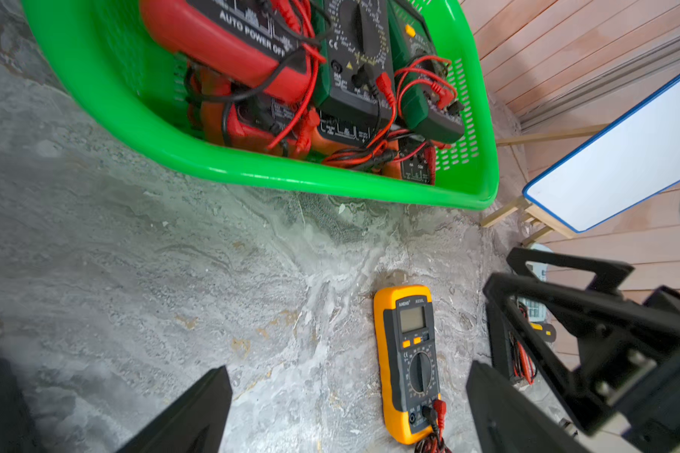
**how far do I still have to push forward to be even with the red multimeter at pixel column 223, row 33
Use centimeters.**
8.2cm in the pointing direction.

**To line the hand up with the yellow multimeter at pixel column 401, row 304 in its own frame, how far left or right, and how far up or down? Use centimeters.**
It's 5.5cm right and 9.4cm down.

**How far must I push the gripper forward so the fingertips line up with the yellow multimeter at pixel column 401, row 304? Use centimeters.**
Approx. 14.1cm.

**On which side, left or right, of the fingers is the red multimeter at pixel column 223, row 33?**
From what I can see, left.

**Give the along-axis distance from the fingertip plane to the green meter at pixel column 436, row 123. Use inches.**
About 7.7in along the axis.

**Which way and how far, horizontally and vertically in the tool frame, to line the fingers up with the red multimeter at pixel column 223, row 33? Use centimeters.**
You'd move 5.8cm left and 11.2cm up.

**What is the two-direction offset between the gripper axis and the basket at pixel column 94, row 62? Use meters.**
Go 0.096m left and 0.098m up.

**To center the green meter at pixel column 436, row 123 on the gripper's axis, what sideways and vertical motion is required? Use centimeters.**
It's 8.4cm right and 6.5cm up.

